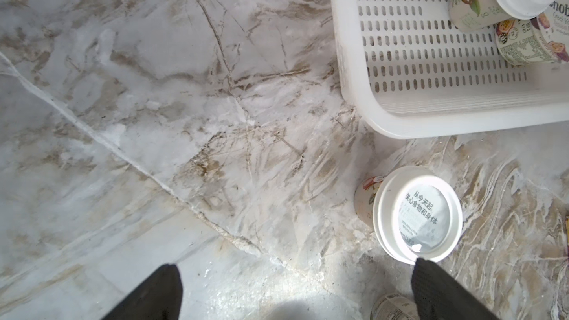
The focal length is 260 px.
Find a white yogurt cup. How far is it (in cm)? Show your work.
Pixel: (415, 218)
Endpoints: (378, 239), (448, 185)
Apparent size = √((448 - 378)² + (239 - 185)²) = 88 px
True size ≈ 6.9 cm
Distance = focal length × true size / apparent size = 260 × 6.9 / 88 = 20.4 cm
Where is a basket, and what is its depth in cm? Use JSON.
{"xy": [428, 81], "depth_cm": 29.8}
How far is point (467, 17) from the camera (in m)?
0.285
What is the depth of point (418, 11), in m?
0.299
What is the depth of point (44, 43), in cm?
21.9
